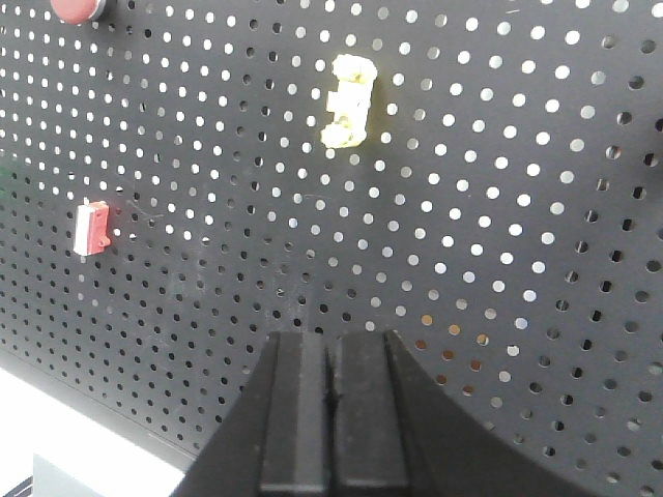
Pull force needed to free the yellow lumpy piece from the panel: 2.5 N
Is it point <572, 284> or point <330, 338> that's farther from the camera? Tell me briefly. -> Probably point <330, 338>.
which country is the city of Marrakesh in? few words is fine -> Morocco
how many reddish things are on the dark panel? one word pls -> Two
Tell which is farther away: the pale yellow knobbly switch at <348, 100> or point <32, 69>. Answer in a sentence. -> I'd go with point <32, 69>.
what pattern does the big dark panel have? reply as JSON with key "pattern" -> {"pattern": "rows of round holes"}
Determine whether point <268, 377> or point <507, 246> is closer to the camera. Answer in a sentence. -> Pretty sure it's point <268, 377>.
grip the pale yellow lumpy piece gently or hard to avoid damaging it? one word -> Gently
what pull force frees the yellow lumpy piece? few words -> 2.5 N
